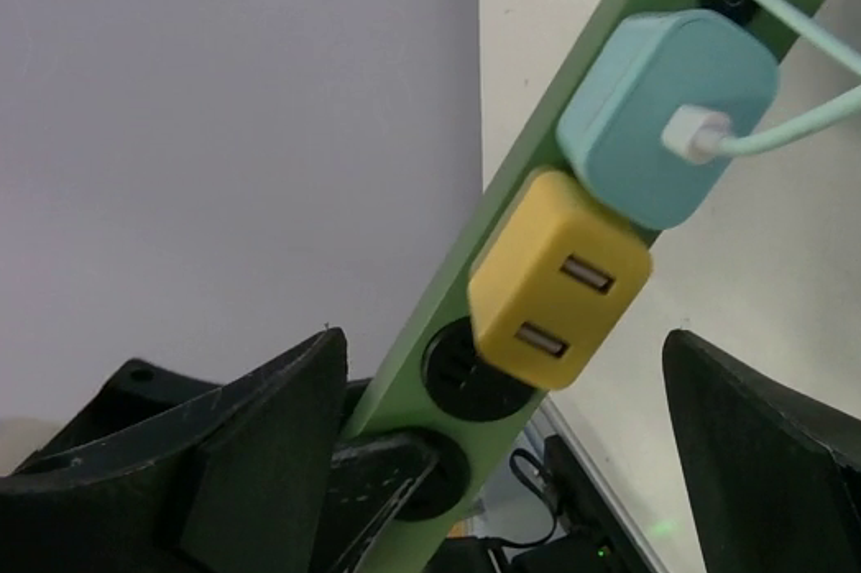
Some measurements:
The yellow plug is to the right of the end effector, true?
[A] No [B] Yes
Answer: B
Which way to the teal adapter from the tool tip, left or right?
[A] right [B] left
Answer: A
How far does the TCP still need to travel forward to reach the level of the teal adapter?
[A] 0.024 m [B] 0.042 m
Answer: A
